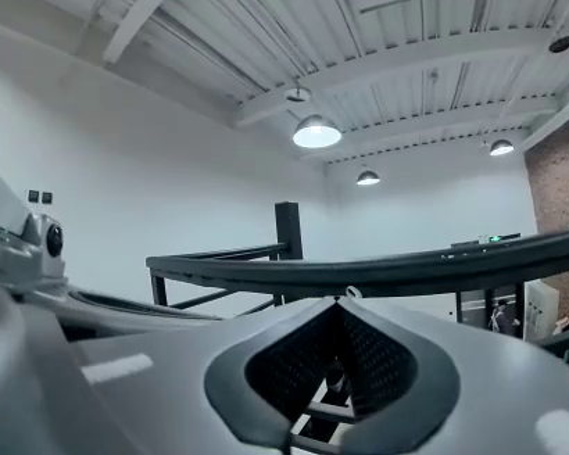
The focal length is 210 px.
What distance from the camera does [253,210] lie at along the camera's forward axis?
10.985ft

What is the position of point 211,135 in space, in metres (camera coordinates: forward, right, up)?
(2.696, -1.023, 1.195)

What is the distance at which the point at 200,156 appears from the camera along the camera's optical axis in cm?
258.3

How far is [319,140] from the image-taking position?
211.8 cm

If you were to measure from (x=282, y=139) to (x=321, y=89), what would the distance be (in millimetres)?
1862

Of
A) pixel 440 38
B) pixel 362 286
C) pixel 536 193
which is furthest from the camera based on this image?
pixel 536 193

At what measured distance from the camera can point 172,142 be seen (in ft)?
7.481

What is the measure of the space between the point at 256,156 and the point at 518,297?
6.954m

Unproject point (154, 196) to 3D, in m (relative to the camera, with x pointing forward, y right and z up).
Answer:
(2.166, -1.387, 0.289)

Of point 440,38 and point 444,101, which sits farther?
point 444,101

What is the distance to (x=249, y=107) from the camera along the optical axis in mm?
2799

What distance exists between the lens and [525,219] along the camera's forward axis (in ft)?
9.790

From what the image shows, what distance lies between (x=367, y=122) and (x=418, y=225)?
2.897 metres

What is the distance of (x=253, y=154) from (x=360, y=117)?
6.603 feet

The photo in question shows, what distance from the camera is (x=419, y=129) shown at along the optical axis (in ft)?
9.925

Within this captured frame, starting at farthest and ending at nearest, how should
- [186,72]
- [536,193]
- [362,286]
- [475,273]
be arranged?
[536,193] → [186,72] → [362,286] → [475,273]

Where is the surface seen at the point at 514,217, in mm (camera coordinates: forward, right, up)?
(3153, 5427, 26)

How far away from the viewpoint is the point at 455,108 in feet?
8.461

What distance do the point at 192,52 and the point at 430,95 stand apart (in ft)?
11.228

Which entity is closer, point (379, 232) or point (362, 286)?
point (362, 286)

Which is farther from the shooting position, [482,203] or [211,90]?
[482,203]

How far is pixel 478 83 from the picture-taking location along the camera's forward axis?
1.813 meters

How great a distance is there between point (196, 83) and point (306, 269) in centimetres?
302.6
